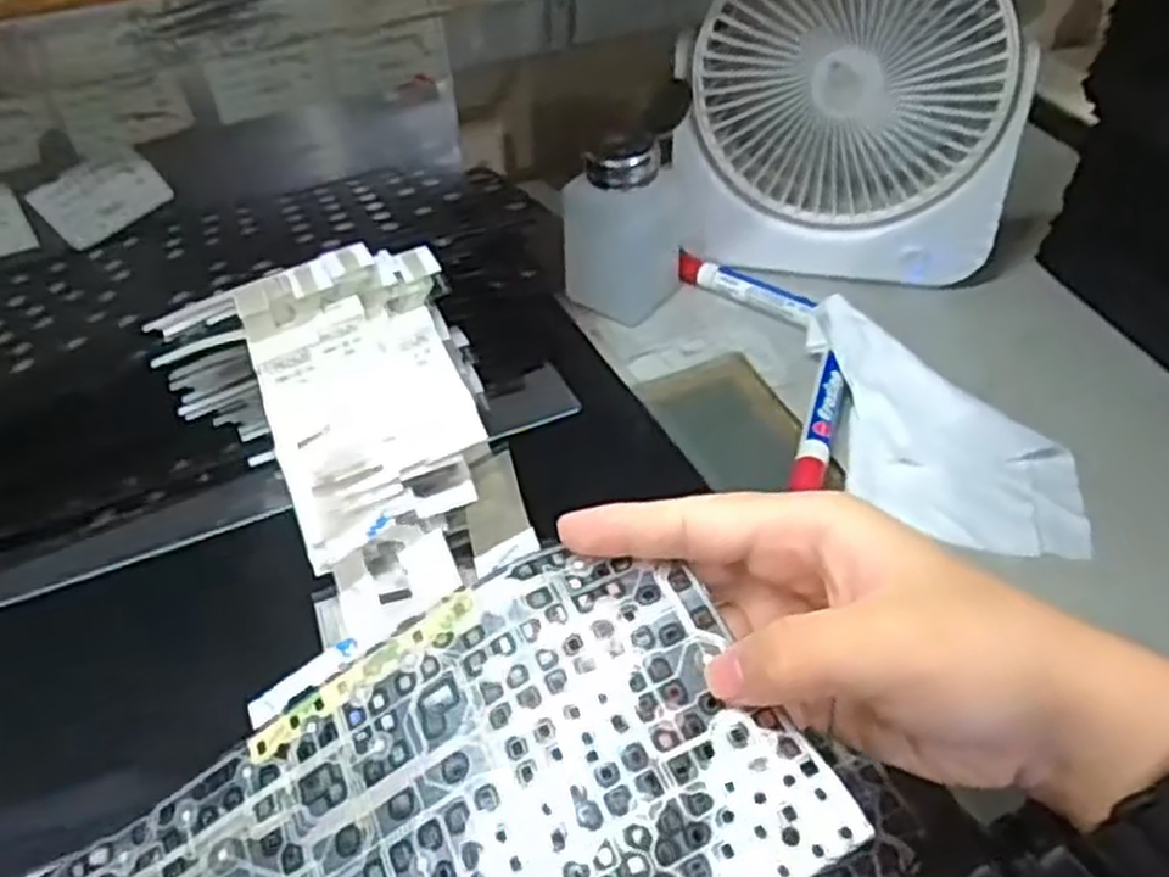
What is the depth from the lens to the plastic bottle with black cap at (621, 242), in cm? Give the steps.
Edges: (619, 135), (625, 325)
Actual span parallel to the image plane ~ 11.0 cm
Span in pixels = sqrt((625 - 619)**2 + (325 - 135)**2) = 190 px
Focal length ~ 950 px
Depth = focal length * actual span / span in pixels = 950 * 11.0 / 190 = 55.0 cm
